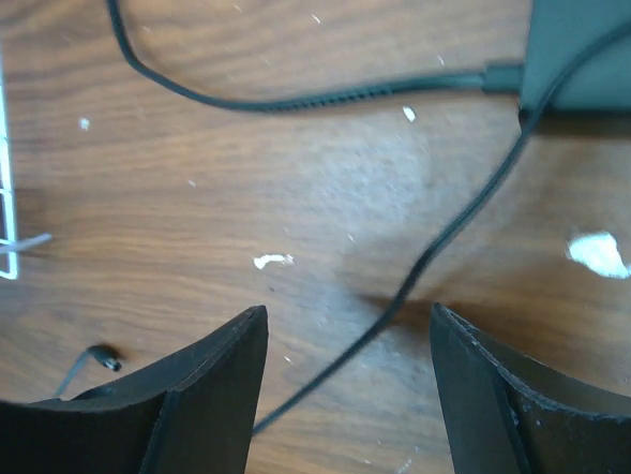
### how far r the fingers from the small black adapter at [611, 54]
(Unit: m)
0.104 m in a straight line.

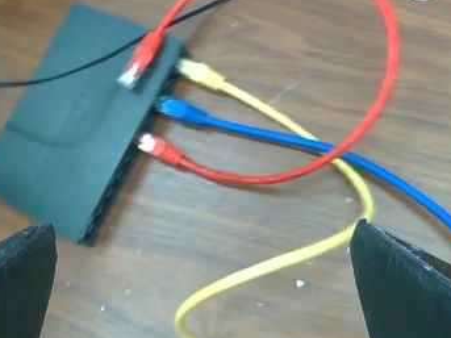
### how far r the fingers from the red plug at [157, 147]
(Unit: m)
0.217 m in a straight line.

